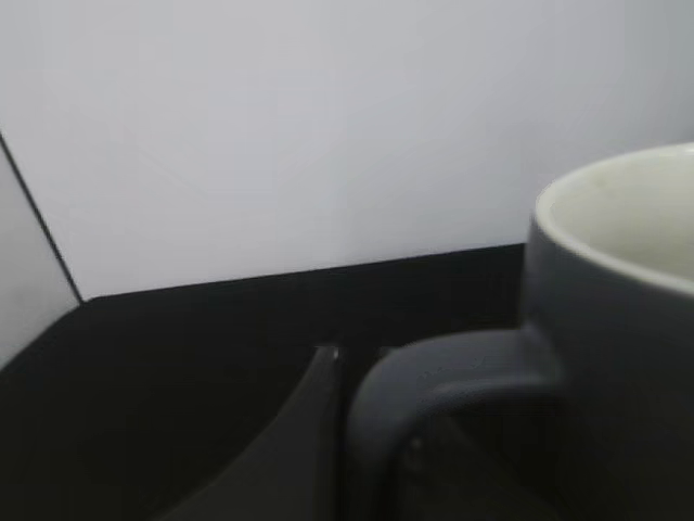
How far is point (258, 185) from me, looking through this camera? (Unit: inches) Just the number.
17.6
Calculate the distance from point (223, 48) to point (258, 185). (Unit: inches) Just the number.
4.3
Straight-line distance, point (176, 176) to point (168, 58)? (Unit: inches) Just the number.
3.7
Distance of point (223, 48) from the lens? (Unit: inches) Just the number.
15.6
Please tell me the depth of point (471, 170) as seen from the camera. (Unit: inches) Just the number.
17.6
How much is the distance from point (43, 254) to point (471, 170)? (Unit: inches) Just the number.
14.6
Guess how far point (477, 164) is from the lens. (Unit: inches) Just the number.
17.5
